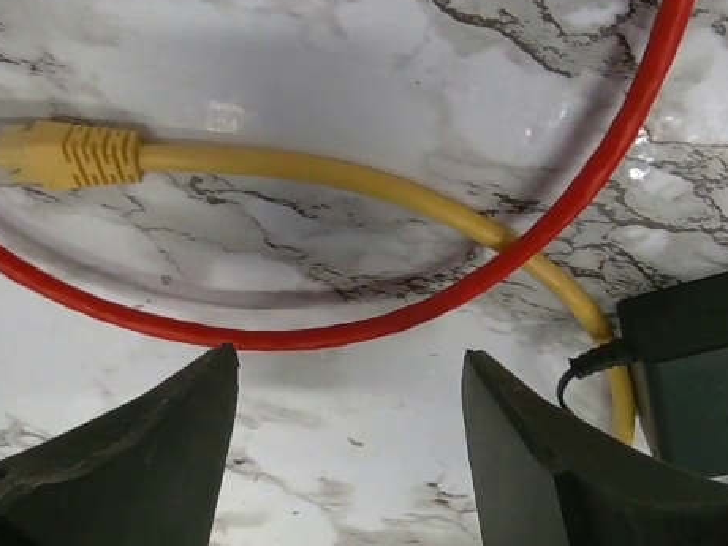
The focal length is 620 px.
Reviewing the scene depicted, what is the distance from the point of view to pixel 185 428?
10.7 cm

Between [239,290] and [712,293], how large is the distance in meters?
0.12

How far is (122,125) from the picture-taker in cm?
14.2

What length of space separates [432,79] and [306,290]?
64mm

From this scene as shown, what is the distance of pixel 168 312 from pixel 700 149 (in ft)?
0.46

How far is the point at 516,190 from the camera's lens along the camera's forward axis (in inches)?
5.78

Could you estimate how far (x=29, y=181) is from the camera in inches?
5.52

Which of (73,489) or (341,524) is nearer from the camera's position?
(73,489)

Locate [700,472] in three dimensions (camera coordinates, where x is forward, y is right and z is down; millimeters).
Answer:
(161, 90, 53)

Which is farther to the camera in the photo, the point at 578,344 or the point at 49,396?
the point at 49,396

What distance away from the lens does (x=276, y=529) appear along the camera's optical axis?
0.23 m

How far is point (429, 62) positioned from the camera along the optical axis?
131 millimetres

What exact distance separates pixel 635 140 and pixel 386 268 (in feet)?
0.22

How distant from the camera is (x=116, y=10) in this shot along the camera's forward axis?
0.13 metres

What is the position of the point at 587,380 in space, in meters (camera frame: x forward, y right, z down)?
(0.179, 0.066, 0.031)

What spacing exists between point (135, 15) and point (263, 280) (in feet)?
0.23

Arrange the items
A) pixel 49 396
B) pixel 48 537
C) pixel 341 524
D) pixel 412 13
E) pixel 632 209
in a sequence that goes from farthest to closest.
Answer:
1. pixel 341 524
2. pixel 49 396
3. pixel 632 209
4. pixel 412 13
5. pixel 48 537

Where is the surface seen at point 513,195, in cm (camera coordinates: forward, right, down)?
(14.8, 3.6, -1.8)

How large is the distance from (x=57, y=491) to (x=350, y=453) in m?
0.14

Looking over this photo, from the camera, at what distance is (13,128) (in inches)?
5.44

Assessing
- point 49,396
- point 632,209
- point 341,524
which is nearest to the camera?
point 632,209

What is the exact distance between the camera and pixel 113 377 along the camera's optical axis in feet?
0.62
